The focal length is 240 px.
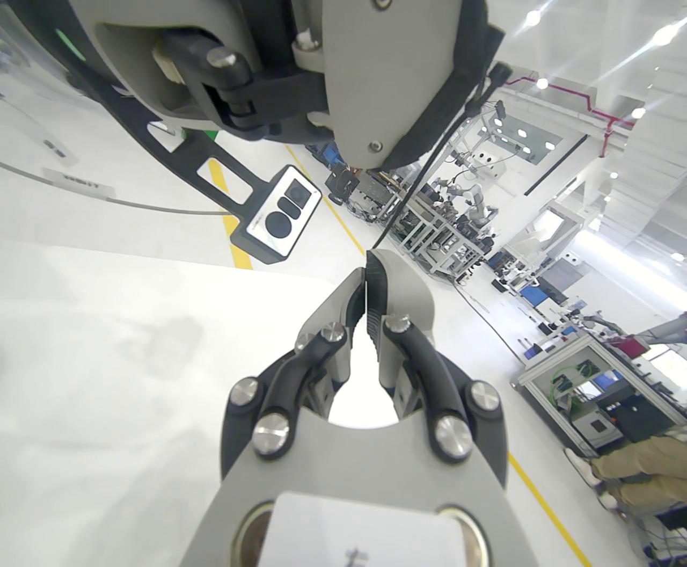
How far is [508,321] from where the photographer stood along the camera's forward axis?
477.1 cm

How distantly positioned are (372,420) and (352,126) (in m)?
0.381

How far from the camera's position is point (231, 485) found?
0.048 meters

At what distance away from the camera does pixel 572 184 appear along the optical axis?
5.859 m

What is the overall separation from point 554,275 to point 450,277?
3595mm

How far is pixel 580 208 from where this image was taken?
5960mm

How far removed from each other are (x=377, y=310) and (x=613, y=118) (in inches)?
279.66

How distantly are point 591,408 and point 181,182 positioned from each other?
12.799 feet

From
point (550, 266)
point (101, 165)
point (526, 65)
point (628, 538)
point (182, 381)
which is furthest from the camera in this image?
point (550, 266)

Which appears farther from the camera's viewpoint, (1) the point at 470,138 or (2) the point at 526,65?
(2) the point at 526,65

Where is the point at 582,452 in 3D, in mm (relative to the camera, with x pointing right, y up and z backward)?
(1974, -1696, -2159)

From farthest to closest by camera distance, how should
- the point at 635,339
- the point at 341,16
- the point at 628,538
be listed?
the point at 635,339 → the point at 628,538 → the point at 341,16

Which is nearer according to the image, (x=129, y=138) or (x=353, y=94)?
(x=353, y=94)

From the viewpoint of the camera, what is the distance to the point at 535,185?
6.006m

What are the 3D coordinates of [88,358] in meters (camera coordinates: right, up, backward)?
(-0.235, -0.080, -0.203)

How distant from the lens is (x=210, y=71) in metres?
0.064

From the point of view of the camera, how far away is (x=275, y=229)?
16.5 centimetres

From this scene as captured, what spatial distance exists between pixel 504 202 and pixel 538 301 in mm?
2684

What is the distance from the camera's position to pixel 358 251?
2.761 metres

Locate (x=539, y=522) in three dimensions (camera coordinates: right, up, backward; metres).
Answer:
(1.003, -1.473, -1.364)

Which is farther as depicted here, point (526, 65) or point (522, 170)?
point (522, 170)

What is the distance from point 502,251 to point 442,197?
11.101 ft

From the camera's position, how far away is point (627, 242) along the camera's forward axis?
18.393 ft
